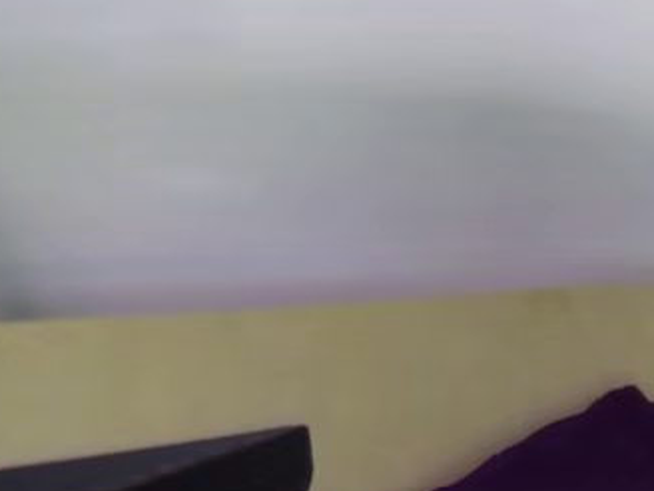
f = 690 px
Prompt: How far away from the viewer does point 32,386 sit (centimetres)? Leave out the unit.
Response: 44.1

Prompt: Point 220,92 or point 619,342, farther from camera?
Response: point 619,342

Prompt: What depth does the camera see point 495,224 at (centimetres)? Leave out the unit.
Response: 61.5

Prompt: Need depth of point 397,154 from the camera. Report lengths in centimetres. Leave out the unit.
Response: 52.1

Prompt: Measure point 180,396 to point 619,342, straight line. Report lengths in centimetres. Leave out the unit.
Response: 35.0

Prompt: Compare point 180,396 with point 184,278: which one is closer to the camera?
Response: point 180,396

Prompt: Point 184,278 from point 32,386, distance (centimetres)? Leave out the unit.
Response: 19.4

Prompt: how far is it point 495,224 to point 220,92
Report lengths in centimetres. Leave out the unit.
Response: 29.3

